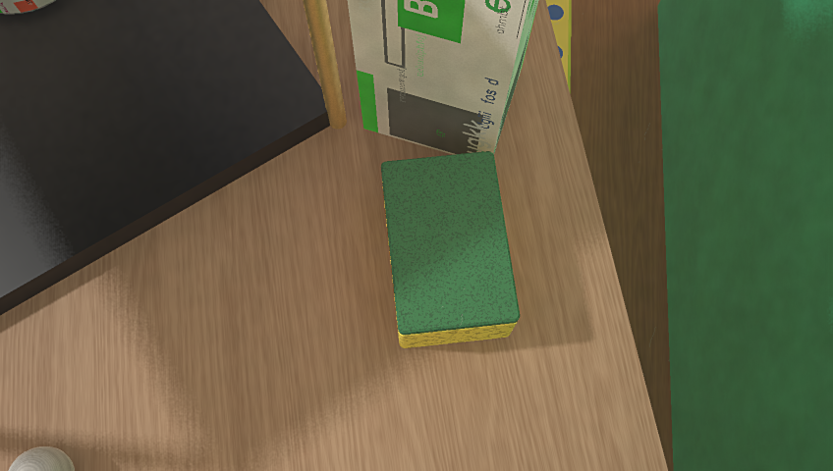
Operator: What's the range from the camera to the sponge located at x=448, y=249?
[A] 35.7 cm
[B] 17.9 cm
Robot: [A] 35.7 cm
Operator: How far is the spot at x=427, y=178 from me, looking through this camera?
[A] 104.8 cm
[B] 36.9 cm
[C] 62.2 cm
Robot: [B] 36.9 cm
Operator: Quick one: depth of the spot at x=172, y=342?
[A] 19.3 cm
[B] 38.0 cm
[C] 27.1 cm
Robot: [B] 38.0 cm
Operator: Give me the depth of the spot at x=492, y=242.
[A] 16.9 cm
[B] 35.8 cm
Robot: [B] 35.8 cm
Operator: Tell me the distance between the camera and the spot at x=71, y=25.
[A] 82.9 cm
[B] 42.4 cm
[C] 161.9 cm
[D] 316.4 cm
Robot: [B] 42.4 cm
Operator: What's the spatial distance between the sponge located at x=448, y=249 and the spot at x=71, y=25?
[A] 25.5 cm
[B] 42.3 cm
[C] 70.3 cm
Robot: [A] 25.5 cm
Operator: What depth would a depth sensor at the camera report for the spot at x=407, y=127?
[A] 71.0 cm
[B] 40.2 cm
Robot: [B] 40.2 cm
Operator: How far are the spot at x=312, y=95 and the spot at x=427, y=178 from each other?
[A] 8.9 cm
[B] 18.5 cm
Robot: [A] 8.9 cm
